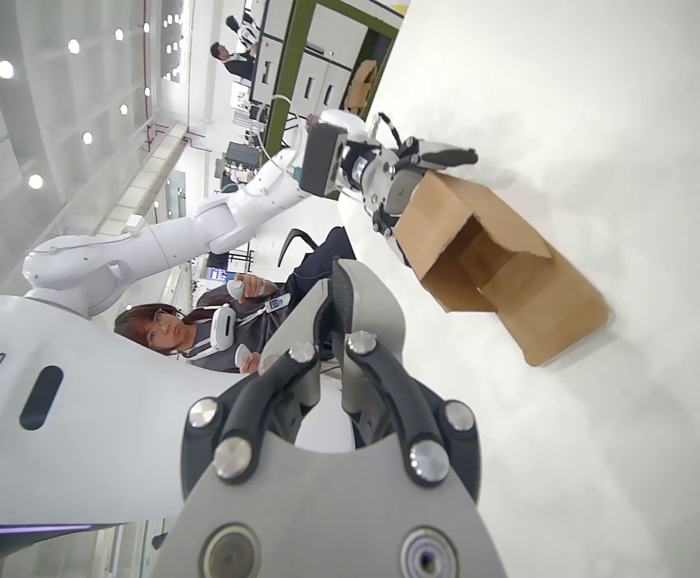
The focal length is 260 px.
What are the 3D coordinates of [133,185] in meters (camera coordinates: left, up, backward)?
(4.385, 1.930, -5.359)

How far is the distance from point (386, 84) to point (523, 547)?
71.2 cm

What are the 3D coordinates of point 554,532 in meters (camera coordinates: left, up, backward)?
(-0.174, -0.207, -0.182)

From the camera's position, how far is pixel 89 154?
4320 millimetres

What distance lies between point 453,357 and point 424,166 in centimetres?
22.1

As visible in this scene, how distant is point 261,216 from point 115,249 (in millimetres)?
260

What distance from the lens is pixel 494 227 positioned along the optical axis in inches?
8.06

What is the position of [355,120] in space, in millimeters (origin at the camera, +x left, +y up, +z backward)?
(-22, 229, -375)

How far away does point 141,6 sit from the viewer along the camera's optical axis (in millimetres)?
4474

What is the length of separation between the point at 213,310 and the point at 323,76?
141.5 centimetres

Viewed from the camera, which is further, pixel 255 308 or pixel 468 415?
pixel 255 308

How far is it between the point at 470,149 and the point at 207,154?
7.285 meters

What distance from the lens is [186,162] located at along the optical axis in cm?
589.0

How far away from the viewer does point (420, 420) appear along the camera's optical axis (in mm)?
64

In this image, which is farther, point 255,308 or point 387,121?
point 255,308

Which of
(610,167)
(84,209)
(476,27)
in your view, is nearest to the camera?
(610,167)

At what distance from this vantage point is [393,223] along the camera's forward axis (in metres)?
0.320

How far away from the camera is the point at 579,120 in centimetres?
19.8

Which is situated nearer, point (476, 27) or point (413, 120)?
point (476, 27)

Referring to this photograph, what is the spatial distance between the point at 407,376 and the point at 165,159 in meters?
7.369

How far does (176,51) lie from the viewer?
16.785 ft

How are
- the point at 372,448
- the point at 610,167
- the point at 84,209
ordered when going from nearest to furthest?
1. the point at 372,448
2. the point at 610,167
3. the point at 84,209

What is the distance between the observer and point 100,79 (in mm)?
4119
